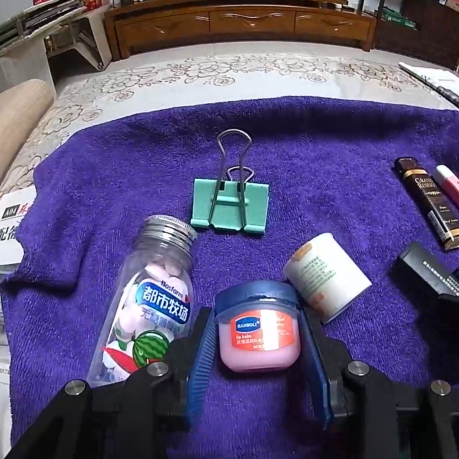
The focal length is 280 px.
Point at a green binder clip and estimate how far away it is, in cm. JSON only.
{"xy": [231, 203], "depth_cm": 15.0}
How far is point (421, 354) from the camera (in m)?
0.12
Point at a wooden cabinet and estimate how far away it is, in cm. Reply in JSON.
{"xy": [242, 22], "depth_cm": 139.1}
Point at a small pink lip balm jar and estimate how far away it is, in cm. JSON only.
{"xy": [257, 331], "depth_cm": 10.6}
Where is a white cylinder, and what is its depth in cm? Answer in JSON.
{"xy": [325, 276], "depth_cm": 11.3}
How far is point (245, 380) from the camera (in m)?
0.11
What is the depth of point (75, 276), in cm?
12.8
